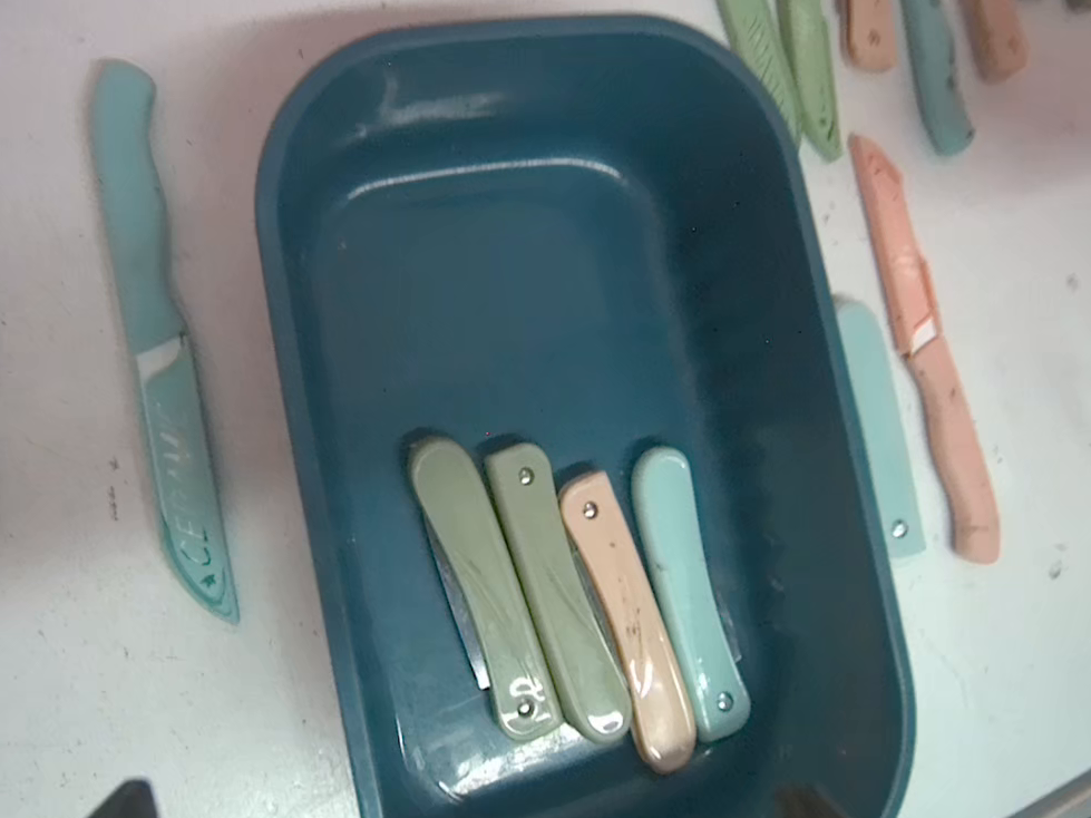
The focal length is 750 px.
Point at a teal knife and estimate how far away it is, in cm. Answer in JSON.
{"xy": [130, 198], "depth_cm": 23.5}
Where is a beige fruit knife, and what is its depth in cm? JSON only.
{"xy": [911, 295], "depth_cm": 30.4}
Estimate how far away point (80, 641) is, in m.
0.224
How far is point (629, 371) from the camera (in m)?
0.272
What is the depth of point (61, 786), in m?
0.220
